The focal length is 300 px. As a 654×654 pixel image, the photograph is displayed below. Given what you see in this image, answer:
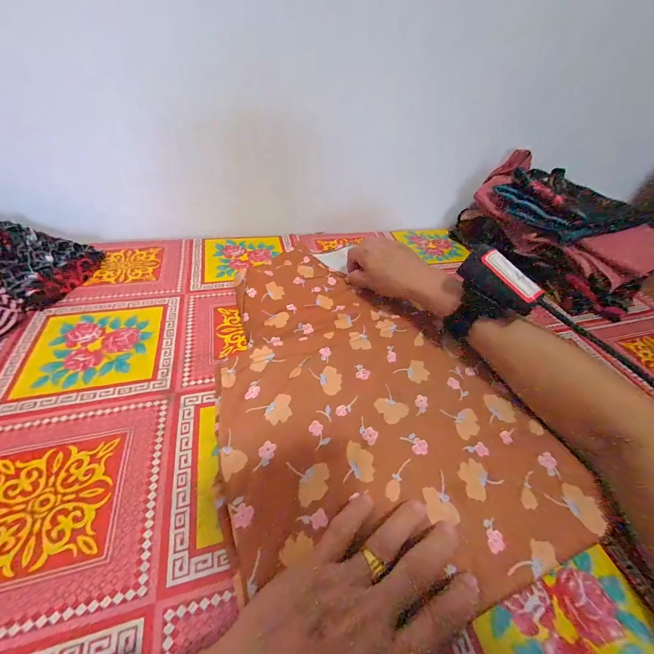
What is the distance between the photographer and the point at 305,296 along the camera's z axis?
388 millimetres

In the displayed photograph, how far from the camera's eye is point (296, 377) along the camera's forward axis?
0.292 meters

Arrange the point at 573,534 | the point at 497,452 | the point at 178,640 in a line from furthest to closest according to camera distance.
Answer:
the point at 497,452 → the point at 573,534 → the point at 178,640

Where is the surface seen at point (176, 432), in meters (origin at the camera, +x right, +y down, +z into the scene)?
(-0.129, 0.090, 0.256)

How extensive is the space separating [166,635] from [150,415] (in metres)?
0.149

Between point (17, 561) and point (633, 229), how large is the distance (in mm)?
795

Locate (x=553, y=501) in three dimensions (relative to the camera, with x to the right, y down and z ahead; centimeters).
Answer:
(17.5, 13.5, 23.1)

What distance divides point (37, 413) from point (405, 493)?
315 millimetres

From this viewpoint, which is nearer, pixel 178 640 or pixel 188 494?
pixel 178 640

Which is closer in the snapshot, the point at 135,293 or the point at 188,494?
the point at 188,494

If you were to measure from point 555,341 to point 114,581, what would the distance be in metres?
0.381

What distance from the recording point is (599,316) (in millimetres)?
407

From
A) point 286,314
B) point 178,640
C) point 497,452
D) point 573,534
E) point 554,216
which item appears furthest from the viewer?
point 554,216

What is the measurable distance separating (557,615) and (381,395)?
17.9 centimetres

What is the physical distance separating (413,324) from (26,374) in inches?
15.59

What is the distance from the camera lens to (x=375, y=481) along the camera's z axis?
236 mm

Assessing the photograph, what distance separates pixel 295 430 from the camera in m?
0.253

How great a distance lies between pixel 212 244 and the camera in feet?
1.504

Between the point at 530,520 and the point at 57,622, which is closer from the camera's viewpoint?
the point at 57,622

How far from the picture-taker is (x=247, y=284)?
37.5cm

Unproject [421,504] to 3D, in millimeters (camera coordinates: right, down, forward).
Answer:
(71, 134, 226)

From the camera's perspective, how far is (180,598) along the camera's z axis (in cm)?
18.5

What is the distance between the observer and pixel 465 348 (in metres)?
0.319
